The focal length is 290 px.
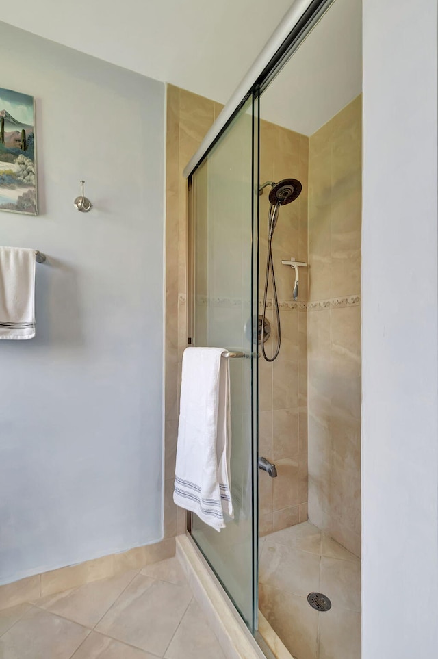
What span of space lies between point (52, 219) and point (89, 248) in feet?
0.57

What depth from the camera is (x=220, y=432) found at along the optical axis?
3.42ft

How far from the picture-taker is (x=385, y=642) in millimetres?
386

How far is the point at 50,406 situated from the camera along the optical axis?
3.90ft

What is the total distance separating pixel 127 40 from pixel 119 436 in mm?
1686

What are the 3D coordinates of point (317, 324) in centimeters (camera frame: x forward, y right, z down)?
(167, 58, -3)

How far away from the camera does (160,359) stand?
1.39 meters

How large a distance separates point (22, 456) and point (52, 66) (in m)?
1.61

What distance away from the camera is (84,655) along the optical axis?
943mm

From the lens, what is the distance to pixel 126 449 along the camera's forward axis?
132 centimetres

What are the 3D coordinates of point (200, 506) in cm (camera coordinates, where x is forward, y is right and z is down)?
(105, -7, 64)

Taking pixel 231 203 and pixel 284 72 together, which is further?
pixel 284 72

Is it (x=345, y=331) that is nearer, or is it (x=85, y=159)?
(x=85, y=159)

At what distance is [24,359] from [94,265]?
0.48 metres

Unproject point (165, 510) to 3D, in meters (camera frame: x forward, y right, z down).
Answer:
(1.37, -0.25, 0.86)

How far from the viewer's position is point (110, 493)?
128 cm

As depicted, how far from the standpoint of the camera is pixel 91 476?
1.25 meters

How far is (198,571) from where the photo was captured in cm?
118

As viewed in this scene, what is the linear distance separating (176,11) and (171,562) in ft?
7.59

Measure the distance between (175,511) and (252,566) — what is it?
58 cm
